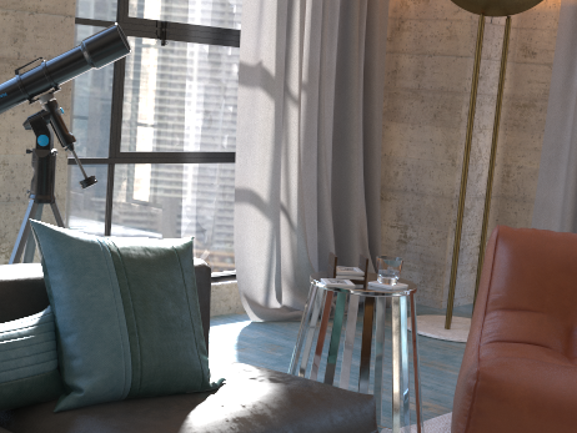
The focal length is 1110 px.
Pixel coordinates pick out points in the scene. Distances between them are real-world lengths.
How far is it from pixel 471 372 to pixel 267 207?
215cm

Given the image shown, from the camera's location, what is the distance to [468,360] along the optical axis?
4101mm

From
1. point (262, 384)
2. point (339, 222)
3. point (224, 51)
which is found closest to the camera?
point (262, 384)

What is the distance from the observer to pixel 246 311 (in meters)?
5.68

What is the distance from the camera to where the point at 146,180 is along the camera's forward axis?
537 cm

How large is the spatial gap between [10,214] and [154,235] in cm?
93

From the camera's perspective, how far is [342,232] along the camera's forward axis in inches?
238

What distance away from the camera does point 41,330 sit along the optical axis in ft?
9.27

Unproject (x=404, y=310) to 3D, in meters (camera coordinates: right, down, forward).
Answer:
(0.40, 0.32, 3.83)

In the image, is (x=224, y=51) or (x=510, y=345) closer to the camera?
(x=510, y=345)

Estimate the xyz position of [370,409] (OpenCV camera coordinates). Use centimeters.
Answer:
(24, 57, 323)

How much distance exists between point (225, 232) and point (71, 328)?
3.03 meters

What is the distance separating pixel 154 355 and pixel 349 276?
3.17 feet

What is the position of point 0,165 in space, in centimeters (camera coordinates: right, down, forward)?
(-121, -22, 462)

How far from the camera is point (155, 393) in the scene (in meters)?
2.91

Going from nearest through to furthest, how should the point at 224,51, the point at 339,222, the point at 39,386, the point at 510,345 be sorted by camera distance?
the point at 39,386
the point at 510,345
the point at 224,51
the point at 339,222

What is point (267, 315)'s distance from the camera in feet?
18.7

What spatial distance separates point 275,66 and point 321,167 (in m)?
0.62

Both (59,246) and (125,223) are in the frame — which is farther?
(125,223)

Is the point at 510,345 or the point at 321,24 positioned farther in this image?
the point at 321,24

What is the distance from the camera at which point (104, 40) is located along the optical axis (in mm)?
3944

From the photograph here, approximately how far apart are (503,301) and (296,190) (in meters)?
1.74

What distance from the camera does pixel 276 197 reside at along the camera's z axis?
18.6ft
